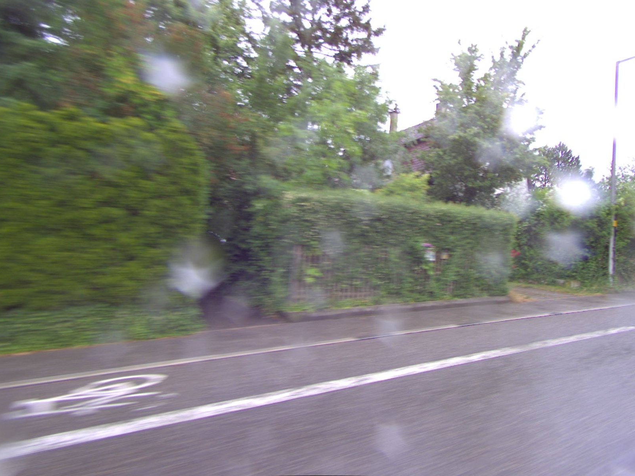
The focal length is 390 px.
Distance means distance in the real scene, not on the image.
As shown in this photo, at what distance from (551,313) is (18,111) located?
1037 cm

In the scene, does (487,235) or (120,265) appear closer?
(120,265)

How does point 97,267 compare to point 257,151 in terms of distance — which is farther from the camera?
point 257,151

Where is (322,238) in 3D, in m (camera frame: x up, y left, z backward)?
(-0.02, -0.10, -7.66)

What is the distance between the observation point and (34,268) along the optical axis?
17.6 feet

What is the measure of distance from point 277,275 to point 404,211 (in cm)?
311

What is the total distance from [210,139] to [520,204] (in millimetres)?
13417

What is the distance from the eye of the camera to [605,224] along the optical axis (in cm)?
1349

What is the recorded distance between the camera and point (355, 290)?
798 cm

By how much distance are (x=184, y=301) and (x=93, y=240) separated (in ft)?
5.15

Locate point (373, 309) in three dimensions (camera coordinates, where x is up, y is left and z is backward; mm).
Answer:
(-1447, -1172, -8117)

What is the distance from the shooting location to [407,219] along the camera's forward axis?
866 cm

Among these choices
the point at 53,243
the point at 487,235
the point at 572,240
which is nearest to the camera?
the point at 53,243

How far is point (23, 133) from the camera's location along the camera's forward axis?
17.3 feet

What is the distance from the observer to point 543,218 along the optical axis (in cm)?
1477

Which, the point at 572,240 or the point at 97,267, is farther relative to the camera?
the point at 572,240

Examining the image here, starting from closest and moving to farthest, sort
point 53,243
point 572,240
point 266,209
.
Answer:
point 53,243 < point 266,209 < point 572,240

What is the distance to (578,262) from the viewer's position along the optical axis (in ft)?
45.9

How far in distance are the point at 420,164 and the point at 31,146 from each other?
1630 cm

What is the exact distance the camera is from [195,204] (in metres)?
6.72

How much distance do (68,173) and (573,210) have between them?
14.7 meters

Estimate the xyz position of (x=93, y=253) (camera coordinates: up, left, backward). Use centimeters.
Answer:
(-22, 320, -563)

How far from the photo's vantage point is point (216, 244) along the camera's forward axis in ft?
38.6
